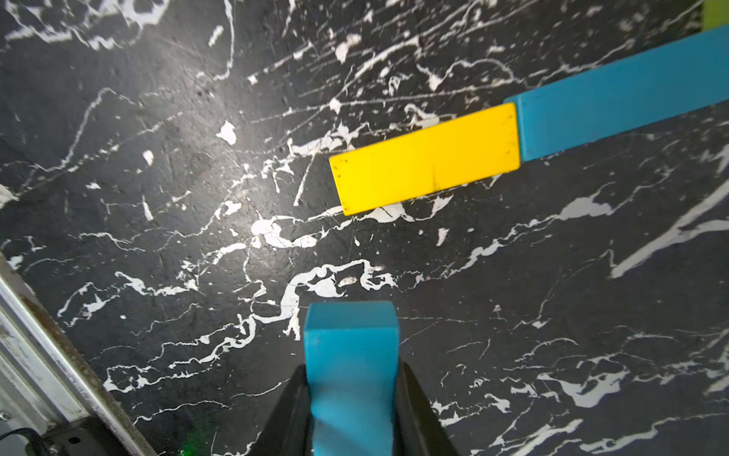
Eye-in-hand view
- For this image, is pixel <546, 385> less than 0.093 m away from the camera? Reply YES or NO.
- NO
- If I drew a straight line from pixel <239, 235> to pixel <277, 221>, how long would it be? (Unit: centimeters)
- 2.7 cm
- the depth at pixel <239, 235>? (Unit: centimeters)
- 16.0 cm
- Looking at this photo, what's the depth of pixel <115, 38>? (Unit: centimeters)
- 13.3 cm
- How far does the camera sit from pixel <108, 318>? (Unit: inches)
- 7.2 in
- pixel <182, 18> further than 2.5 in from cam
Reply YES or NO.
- YES
